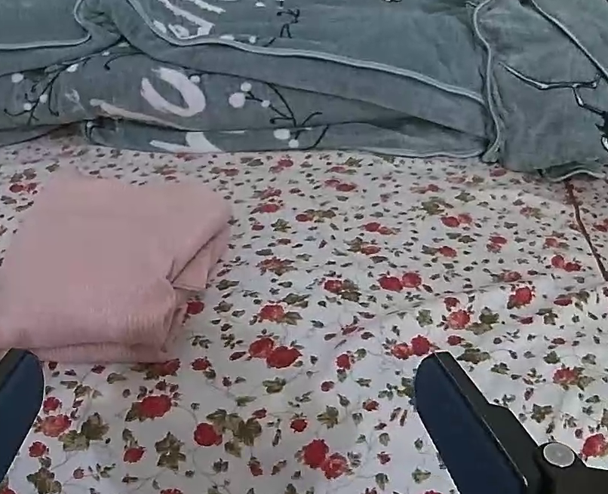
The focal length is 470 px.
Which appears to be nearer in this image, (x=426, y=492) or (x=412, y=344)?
(x=426, y=492)

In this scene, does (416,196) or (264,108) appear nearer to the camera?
(416,196)

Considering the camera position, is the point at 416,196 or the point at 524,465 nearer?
the point at 524,465

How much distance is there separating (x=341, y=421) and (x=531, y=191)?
0.452 metres

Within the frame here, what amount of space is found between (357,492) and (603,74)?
1.996ft

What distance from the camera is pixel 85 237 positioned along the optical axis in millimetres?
385

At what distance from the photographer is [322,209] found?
1.758ft

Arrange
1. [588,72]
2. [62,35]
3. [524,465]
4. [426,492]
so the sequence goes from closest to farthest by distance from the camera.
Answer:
[524,465] → [426,492] → [588,72] → [62,35]

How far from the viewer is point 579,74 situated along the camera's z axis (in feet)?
1.744

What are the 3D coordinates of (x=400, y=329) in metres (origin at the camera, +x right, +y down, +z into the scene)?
(0.078, 0.066, 0.365)

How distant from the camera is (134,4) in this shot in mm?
603

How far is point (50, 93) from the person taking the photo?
1.964ft

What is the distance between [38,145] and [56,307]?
0.475 metres

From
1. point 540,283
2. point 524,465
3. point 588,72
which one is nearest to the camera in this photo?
point 524,465

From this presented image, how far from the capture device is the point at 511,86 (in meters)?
0.578

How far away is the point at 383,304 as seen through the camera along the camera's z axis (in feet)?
1.311

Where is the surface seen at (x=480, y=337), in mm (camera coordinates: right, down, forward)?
(149, 75, 366)

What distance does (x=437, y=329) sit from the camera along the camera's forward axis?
0.374m

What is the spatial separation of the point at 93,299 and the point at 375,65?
0.464 meters

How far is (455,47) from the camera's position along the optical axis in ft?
1.990

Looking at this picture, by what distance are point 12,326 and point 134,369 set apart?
0.338ft

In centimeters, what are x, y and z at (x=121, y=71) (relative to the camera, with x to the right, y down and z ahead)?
(-25.6, -25.2, 59.6)

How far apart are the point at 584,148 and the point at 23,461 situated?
706 mm
